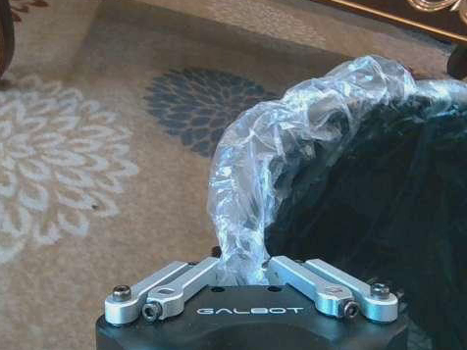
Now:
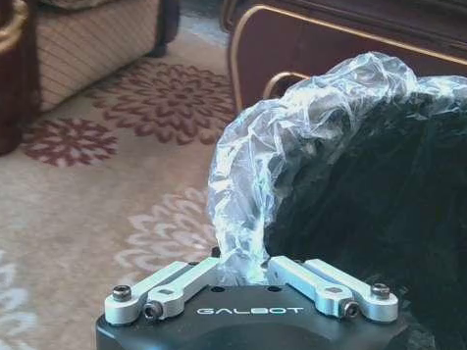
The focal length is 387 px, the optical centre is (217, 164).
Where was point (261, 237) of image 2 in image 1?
moved
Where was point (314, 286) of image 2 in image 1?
moved
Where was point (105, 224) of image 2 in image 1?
out of view
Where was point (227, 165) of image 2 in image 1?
moved
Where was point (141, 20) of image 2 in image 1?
out of view
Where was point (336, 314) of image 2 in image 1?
moved
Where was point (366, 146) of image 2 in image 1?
moved
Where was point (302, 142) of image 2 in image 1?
moved
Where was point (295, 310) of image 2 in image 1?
moved
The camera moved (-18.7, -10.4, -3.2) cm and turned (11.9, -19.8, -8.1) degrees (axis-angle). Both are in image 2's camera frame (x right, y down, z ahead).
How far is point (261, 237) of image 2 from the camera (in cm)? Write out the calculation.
In image 1: it moved, so can't triangulate
Estimated depth: about 17.4 cm
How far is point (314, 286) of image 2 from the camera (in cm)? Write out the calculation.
In image 1: it moved, so can't triangulate
Estimated depth: about 13.5 cm
